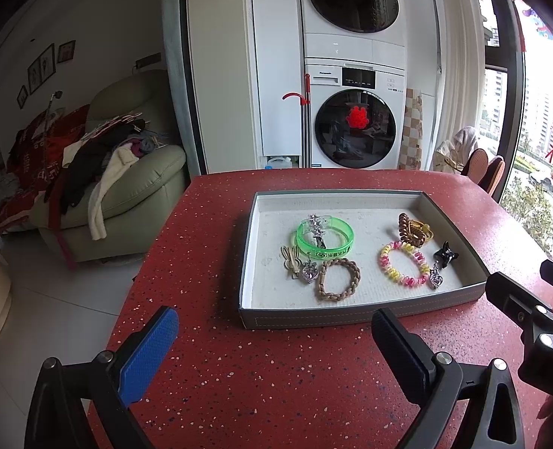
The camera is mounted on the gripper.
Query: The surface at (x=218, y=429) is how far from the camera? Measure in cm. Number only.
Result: 12.3
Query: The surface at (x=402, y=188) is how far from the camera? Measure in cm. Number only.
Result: 42.9
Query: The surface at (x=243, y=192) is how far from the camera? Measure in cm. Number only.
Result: 43.8
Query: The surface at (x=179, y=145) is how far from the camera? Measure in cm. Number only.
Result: 108.1
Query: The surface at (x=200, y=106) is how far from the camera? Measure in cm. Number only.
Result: 92.4
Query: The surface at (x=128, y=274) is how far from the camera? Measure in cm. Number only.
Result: 100.2
